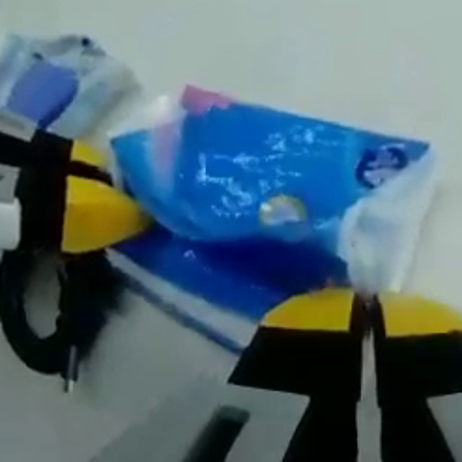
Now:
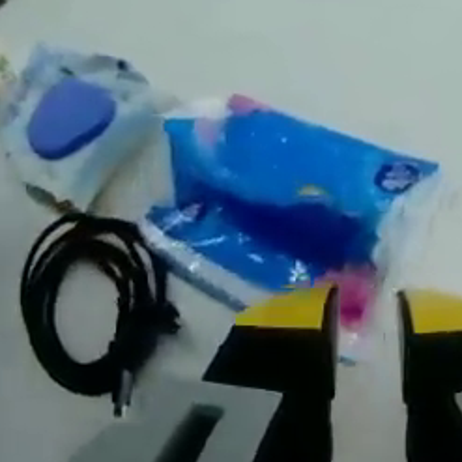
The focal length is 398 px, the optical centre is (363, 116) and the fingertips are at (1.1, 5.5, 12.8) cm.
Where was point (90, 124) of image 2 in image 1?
[53, 104]
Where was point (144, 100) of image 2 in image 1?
[101, 73]
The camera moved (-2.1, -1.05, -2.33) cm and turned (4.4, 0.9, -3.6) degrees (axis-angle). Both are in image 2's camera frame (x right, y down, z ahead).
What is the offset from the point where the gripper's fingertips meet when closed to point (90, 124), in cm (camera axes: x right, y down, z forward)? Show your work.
Same point in image 1: (53, 104)
Lens distortion: too large to triangulate
Estimated depth ≈ 24.3 cm
Right of the camera ≈ -20.1 cm
Down from the camera ≈ 0.6 cm
Offset = (right, down, depth) − fingertips = (-20.1, 0.6, 24.3) − (1.1, 5.5, 12.8) = (-21.2, -4.9, 11.5) cm
Between the fingers? no
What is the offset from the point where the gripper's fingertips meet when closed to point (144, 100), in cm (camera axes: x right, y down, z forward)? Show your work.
Same point in image 1: (101, 73)
Lens distortion: too large to triangulate
Estimated depth ≈ 25.3 cm
Right of the camera ≈ -15.6 cm
Down from the camera ≈ -1.2 cm
Offset = (right, down, depth) − fingertips = (-15.6, -1.2, 25.3) − (1.1, 5.5, 12.8) = (-16.7, -6.7, 12.5) cm
Between the fingers? no
